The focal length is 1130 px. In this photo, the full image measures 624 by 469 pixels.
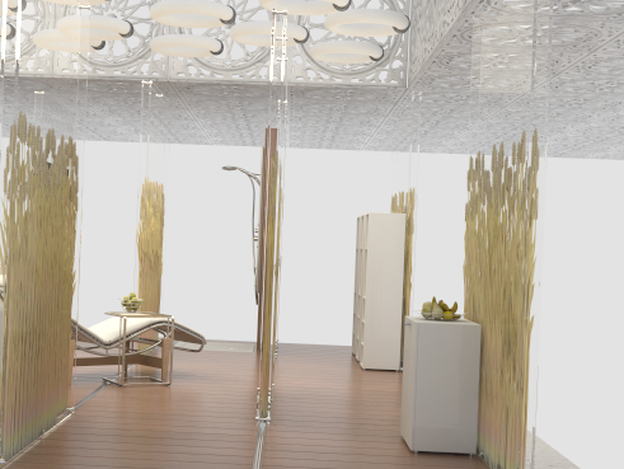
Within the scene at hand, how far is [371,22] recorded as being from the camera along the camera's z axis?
939cm

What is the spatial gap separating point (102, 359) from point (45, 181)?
3323 mm

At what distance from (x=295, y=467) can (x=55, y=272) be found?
1.79 metres

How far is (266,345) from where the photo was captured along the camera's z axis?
710cm

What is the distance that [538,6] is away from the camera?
18.3ft

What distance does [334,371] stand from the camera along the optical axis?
10313mm

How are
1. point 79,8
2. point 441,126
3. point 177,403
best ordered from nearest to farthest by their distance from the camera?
point 79,8
point 177,403
point 441,126

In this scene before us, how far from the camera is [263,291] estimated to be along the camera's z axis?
705 cm

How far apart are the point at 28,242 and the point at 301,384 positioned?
13.1 feet

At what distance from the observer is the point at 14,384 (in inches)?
215

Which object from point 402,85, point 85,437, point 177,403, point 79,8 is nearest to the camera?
point 85,437

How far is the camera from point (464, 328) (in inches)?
248

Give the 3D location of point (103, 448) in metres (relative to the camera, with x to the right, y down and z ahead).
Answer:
(-1.12, 1.14, 5.96)

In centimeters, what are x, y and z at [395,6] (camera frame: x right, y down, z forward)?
(86, -234, 1173)

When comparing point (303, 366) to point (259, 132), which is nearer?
point (303, 366)

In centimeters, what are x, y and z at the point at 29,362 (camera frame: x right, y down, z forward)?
(-147, 67, 577)

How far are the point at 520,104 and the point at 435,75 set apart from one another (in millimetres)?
5284

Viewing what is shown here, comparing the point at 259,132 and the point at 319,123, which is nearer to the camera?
the point at 319,123

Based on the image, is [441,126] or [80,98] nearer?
[80,98]

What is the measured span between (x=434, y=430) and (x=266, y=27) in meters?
4.82

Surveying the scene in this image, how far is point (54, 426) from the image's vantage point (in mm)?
6464

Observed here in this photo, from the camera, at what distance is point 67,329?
267 inches

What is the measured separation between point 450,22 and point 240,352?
454cm
